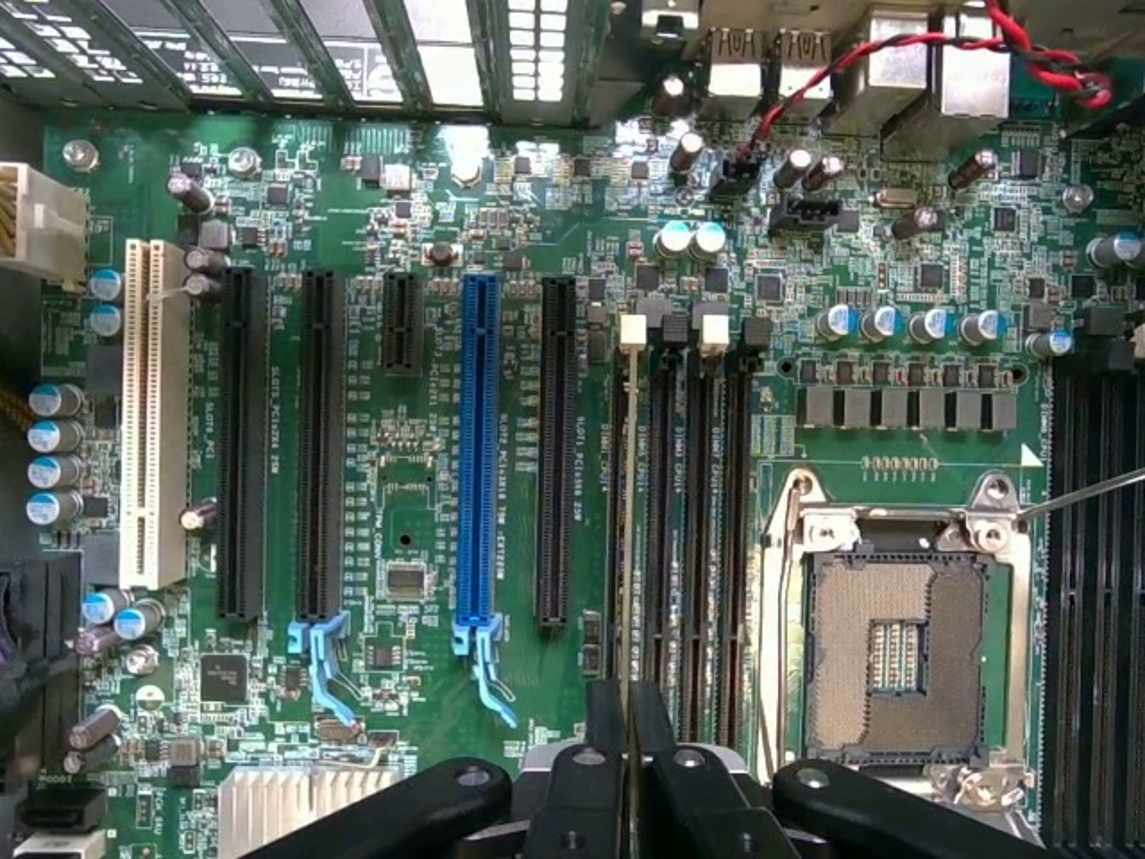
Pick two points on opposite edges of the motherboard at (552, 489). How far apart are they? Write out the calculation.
Physical size ≈ 27.1 cm
Endpoints: (38, 485), (1045, 493)
Size in the image = sqrt((1045 - 38)^2 + (493 - 485)^2) = 1007 px
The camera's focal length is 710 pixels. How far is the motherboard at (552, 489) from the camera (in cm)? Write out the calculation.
Depth = focal length * physical size / size in the image = 710 * 27.1 / 1007 = 19.1 cm
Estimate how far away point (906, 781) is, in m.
0.195
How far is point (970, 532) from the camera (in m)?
0.194
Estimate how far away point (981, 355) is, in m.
0.198
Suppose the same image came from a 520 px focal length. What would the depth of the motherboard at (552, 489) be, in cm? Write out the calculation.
Depth = focal length * physical size / size in the image = 520 * 27.1 / 1007 = 14.0 cm
